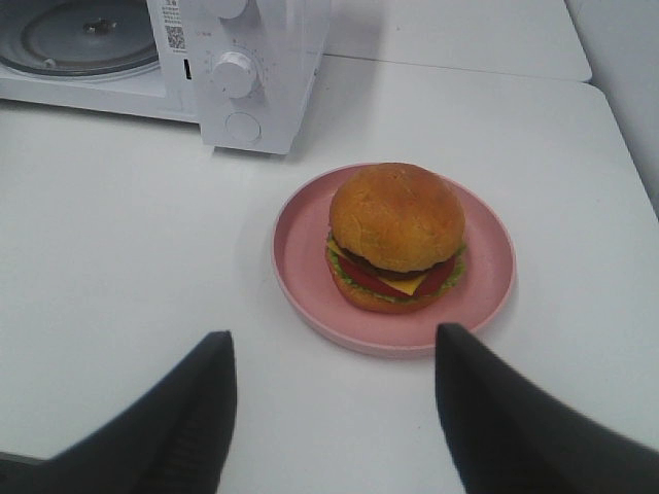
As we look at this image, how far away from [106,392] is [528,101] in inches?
22.55

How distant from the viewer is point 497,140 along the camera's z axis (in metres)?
0.598

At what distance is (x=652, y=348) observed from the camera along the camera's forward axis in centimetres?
41.8

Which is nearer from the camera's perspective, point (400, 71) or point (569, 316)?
point (569, 316)

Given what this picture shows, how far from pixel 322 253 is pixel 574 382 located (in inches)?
8.77

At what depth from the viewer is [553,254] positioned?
48.1cm

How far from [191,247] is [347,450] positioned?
0.224m

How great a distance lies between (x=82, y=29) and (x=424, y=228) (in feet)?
1.639

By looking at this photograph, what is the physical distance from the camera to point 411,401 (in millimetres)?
377

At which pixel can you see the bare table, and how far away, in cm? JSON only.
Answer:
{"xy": [114, 237], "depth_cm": 47.2}

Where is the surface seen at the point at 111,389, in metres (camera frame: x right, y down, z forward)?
(-0.157, 0.117, 0.374)

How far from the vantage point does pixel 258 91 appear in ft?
1.575

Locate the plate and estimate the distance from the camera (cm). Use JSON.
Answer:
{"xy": [300, 279], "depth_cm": 43.7}

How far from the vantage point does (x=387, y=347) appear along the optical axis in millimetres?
377

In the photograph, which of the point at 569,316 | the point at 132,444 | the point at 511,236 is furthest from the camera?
the point at 511,236

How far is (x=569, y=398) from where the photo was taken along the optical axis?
0.385m

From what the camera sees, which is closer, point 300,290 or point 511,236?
point 300,290

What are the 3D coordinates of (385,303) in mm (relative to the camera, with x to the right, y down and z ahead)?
(44, 59, 403)

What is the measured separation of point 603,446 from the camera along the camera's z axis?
0.069 metres
